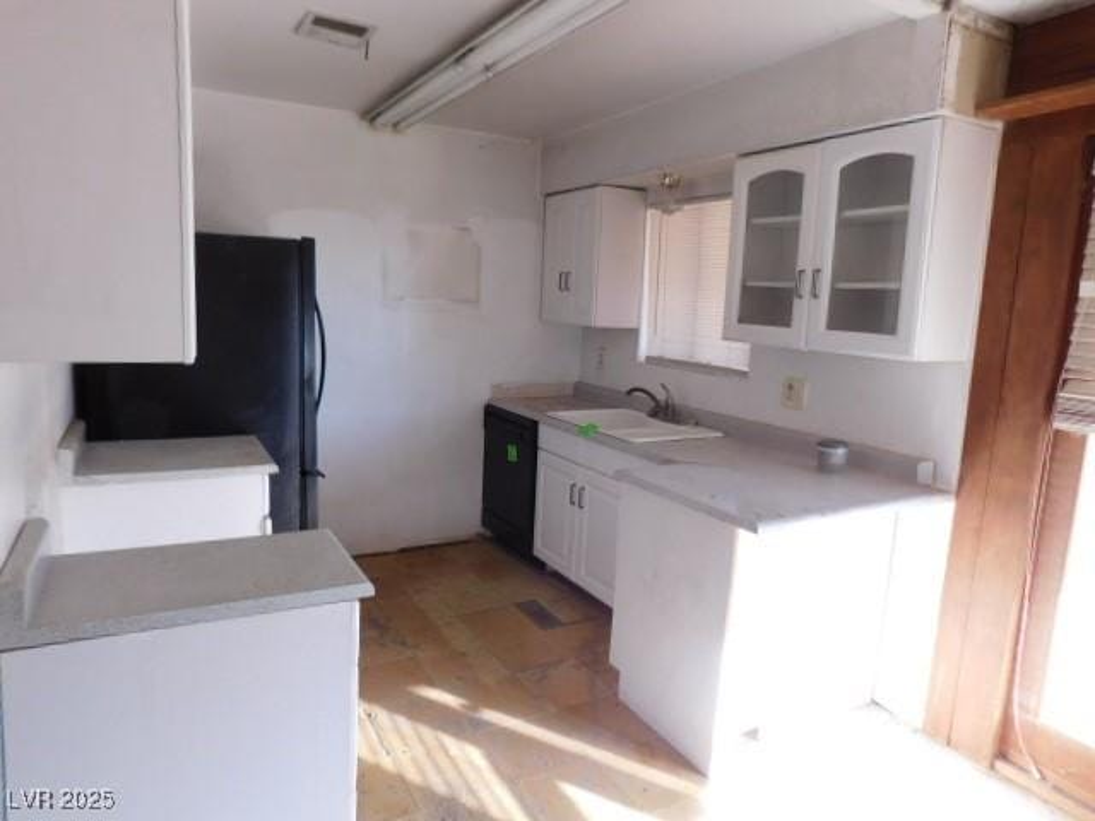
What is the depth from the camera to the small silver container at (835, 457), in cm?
250.8
